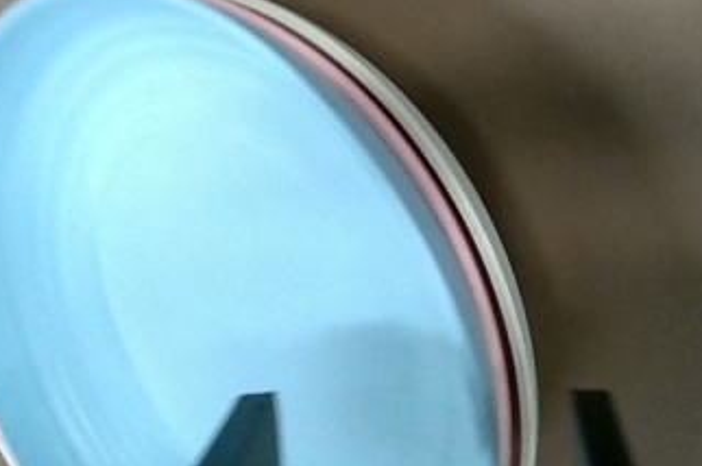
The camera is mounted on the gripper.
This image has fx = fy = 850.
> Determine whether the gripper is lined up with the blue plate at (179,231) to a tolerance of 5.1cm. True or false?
false
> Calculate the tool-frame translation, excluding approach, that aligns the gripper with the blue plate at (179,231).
Left by 7.2cm, then up by 2.1cm.
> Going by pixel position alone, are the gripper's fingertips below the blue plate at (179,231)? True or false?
True.
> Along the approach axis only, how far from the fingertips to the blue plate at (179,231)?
7.6cm.
